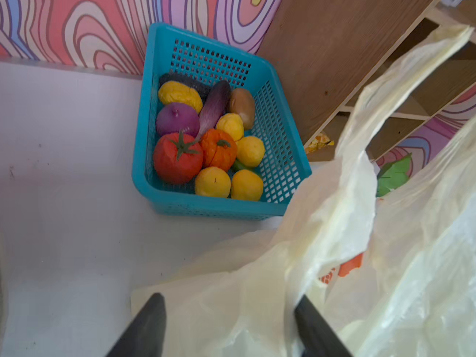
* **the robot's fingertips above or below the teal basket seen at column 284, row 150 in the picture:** Below
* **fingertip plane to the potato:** 17 in
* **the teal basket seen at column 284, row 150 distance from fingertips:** 14 in
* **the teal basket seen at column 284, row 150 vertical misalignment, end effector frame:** Down 3 in
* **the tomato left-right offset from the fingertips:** Left 3 in
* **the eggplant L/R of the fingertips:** Left
